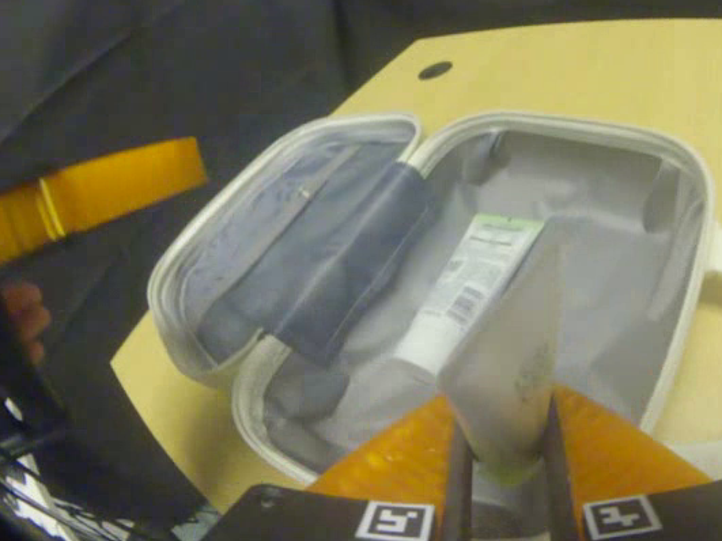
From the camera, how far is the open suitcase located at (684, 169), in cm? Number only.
20.4

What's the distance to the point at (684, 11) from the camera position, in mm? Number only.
464

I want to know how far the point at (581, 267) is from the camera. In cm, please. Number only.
25.9

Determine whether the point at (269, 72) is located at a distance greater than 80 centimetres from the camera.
yes

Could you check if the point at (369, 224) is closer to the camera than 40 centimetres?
yes

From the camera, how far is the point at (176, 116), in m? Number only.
0.954

